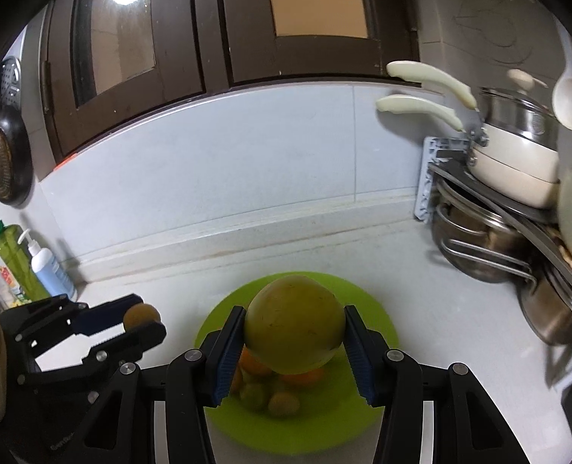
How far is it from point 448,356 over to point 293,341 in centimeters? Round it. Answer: 22 cm
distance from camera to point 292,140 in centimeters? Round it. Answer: 32 cm
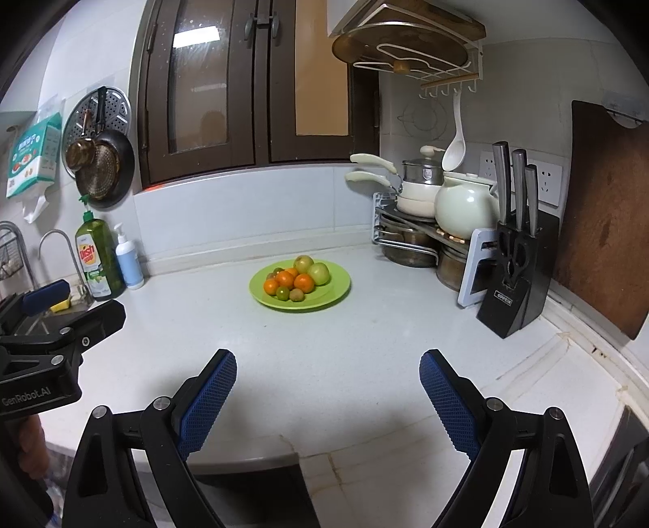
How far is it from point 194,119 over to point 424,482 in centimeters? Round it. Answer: 92 cm
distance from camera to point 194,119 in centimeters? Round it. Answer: 55 cm
